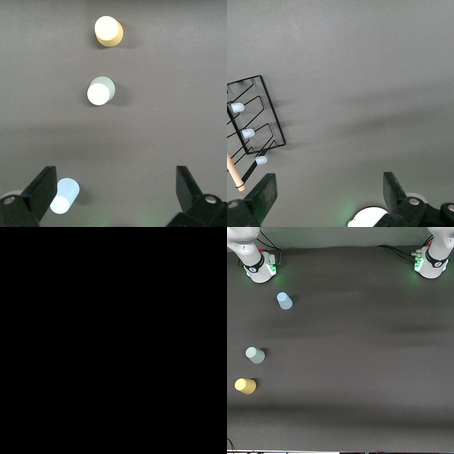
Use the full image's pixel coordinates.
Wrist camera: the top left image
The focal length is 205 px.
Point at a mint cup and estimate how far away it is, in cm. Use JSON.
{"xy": [100, 90], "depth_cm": 50.0}
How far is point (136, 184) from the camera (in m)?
0.66
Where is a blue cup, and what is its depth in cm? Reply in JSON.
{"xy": [63, 196], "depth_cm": 58.2}
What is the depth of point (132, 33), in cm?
56.5
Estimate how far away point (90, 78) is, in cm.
59.1
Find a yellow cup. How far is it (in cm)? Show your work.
Position in the image: (108, 31)
Edge pixels: (98, 41), (118, 21)
Size in the image = sqrt((118 - 98)**2 + (41 - 21)**2) = 28 px
Real size ~ 6.7 cm
Depth = focal length * real size / size in the image = 205 * 6.7 / 28 = 49.1 cm
